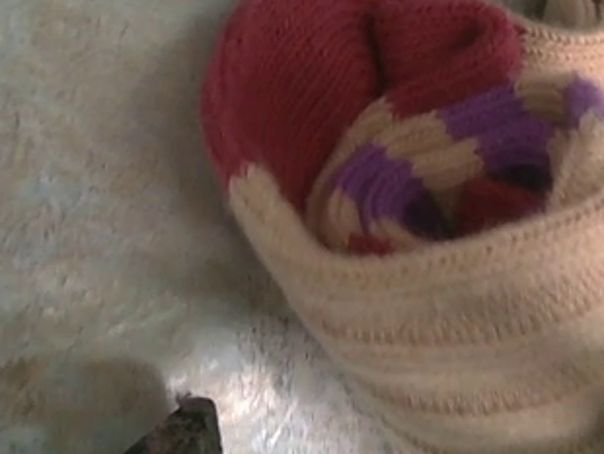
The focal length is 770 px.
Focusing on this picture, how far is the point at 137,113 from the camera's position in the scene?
9.4cm

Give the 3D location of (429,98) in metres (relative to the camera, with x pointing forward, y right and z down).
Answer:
(0.100, 0.017, -0.017)

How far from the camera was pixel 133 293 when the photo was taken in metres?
0.10

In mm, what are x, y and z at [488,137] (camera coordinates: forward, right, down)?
(99, 25, -12)

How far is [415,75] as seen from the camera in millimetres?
101

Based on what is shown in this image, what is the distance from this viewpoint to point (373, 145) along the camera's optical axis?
99 millimetres

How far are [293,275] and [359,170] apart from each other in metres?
0.02

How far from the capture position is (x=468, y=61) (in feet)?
0.32

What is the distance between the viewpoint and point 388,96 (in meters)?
0.10

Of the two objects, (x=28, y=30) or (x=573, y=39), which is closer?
(x=28, y=30)

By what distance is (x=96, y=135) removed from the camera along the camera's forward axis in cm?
9.2

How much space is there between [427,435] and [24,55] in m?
0.07

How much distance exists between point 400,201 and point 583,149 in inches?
0.96

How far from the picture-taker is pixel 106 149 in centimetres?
9.3

